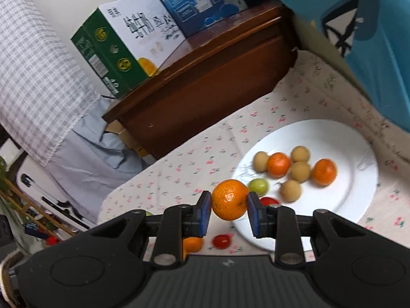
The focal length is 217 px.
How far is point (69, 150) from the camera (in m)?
0.588
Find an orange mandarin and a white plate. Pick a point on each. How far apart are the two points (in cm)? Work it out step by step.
Orange mandarin: at (230, 199), depth ≈ 14.4 cm
White plate: at (357, 182), depth ≈ 21.4 cm
Offset across the image ≈ 14.7 cm
Depth offset = 21.4 − 14.4 = 7.0 cm
Distance = √(offset across the image² + depth offset²) = √(14.7² + 7.0²) = 16.3 cm
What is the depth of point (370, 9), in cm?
11.8
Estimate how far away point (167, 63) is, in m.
0.429
